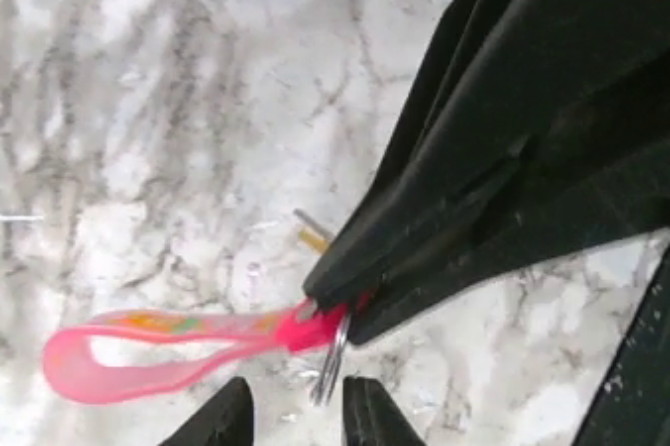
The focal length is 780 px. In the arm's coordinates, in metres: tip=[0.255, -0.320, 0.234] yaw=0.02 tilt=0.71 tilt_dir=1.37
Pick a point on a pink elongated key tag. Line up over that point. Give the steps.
Pink elongated key tag: at (318, 328)
Going straight down, the gripper lands at: (273, 343)
Offset right in the picture ~ 0.009 m
Offset up in the picture ~ 0.006 m
Picture right, in the arm's axes = (cos(yaw), sin(yaw)) = (cos(0.02), sin(0.02)) = (1.000, 0.020)
Picture up, in the arm's axes = (-sin(yaw), cos(yaw)) = (-0.020, 1.000)
Move = offset right * picture right + offset up * picture up = 0.009 * (1.000, 0.020) + 0.006 * (-0.020, 1.000) = (0.009, 0.006) m
Target = tip + move = (0.255, -0.320) + (0.009, 0.006) = (0.264, -0.314) m
Distance to move = sqrt(0.009**2 + 0.006**2) = 0.011 m
Lined up already (within 0.02 m)? 0.011 < 0.02, so yes
